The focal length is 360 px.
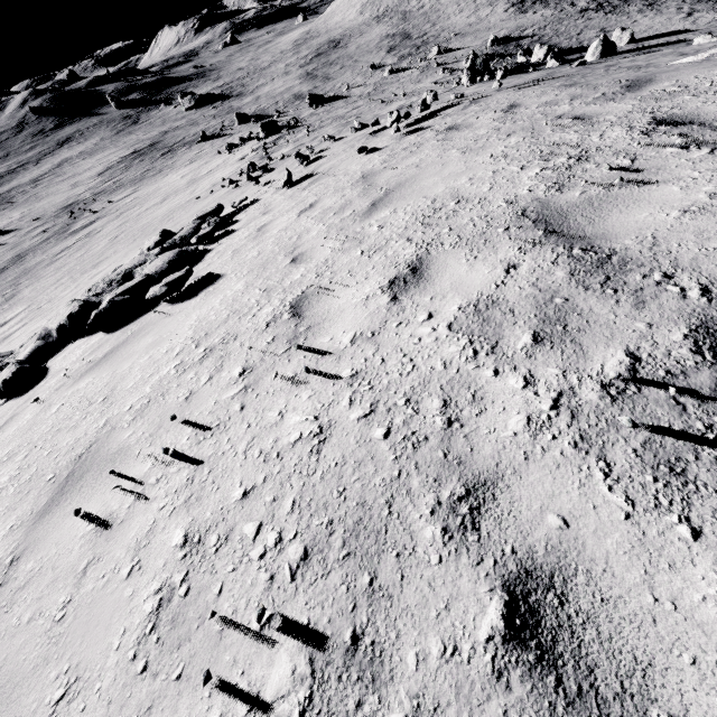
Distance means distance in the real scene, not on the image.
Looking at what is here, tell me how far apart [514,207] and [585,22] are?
5337cm

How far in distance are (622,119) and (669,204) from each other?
8.40 feet

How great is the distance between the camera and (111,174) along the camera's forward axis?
43125 millimetres

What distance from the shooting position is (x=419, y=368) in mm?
2066

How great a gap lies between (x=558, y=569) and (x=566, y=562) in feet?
0.11

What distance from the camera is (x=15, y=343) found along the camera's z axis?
1227cm

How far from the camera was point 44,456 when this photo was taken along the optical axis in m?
3.20

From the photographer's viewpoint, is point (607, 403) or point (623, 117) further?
point (623, 117)

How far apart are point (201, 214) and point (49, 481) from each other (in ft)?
28.9

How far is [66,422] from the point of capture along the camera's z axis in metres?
3.58

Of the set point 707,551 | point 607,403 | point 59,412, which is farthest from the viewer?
point 59,412

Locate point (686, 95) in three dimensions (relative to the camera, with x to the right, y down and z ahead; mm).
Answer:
(3721, -2983, 4070)

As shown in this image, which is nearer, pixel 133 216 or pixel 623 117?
pixel 623 117

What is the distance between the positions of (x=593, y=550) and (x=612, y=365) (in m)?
0.86

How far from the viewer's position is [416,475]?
1.57m

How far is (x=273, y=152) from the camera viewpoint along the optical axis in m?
21.8

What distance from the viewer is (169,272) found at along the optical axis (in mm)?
7195

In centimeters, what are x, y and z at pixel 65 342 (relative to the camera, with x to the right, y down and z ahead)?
(-560, -31, 685)

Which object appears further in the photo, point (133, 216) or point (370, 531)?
point (133, 216)

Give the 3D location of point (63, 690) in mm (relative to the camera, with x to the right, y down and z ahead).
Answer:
(-1172, 1318, 1423)

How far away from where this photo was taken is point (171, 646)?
1.38 m

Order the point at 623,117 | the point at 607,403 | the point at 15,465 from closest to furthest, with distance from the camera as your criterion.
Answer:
the point at 607,403 → the point at 15,465 → the point at 623,117

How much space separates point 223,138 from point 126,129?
4520 cm
